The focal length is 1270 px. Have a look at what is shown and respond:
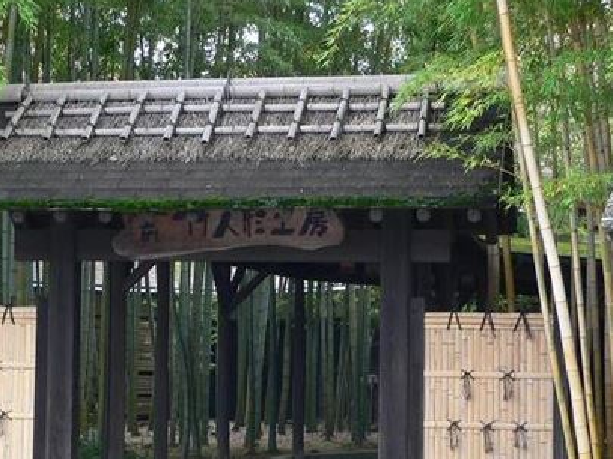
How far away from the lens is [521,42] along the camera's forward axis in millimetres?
7388

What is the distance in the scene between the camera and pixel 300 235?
306 inches

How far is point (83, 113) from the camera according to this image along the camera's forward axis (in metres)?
8.22

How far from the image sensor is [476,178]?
23.6ft

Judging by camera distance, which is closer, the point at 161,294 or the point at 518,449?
the point at 518,449

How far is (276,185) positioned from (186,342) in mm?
5045

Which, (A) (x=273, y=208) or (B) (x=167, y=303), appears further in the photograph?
(B) (x=167, y=303)

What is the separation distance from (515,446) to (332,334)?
300 inches

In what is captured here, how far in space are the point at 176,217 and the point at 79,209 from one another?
2.31ft

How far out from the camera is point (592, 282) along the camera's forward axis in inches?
309

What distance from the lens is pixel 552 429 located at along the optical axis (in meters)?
7.58

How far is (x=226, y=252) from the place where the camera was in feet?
26.1

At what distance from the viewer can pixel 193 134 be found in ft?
25.9

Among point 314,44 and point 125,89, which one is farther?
point 314,44

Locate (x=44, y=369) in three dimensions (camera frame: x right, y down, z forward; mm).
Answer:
(-1668, 892, 7973)

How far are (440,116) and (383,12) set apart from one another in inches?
33.3

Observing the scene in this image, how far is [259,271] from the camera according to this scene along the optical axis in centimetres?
1191

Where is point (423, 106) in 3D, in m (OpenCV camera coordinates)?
(0.71, -0.75, 7.84)

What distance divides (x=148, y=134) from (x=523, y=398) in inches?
110

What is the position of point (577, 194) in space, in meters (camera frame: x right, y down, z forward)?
(1.40, -0.18, 6.68)

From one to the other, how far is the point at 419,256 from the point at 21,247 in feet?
8.34

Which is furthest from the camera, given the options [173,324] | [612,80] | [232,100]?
[173,324]

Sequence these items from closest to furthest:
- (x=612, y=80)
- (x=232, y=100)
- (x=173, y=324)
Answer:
(x=612, y=80)
(x=232, y=100)
(x=173, y=324)
